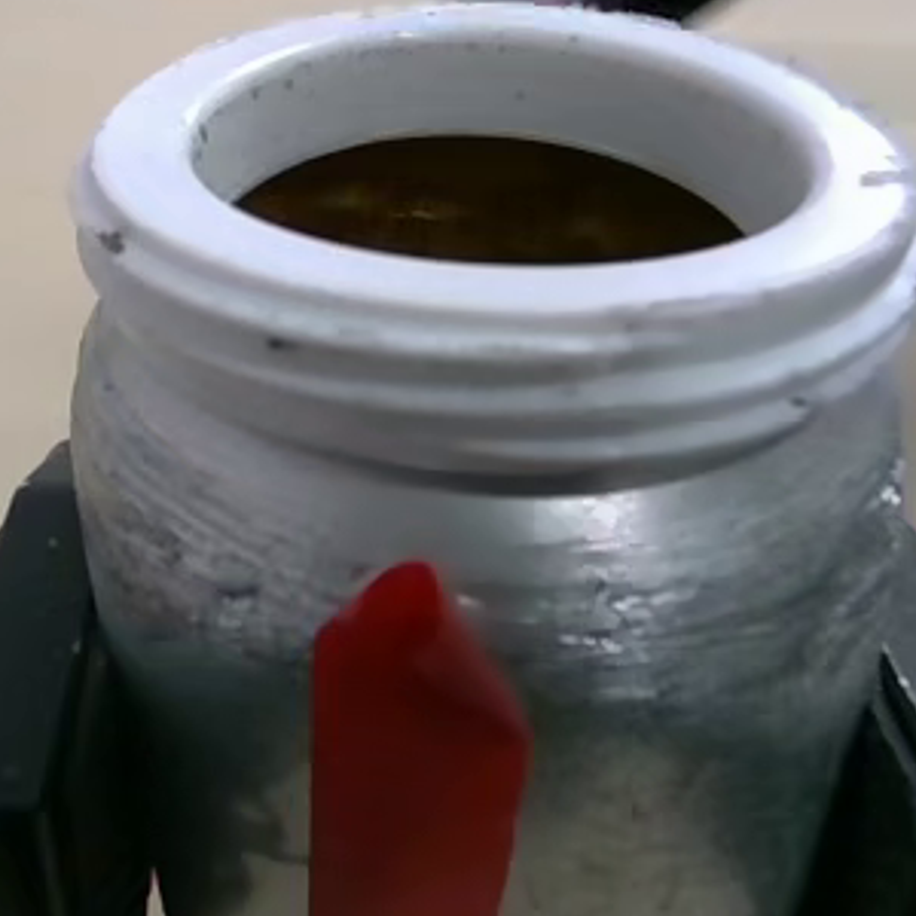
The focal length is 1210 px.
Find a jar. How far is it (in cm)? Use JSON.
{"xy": [639, 456], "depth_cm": 5.3}
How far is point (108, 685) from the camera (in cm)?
6.6
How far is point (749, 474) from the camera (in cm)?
5.5
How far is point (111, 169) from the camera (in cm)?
6.1
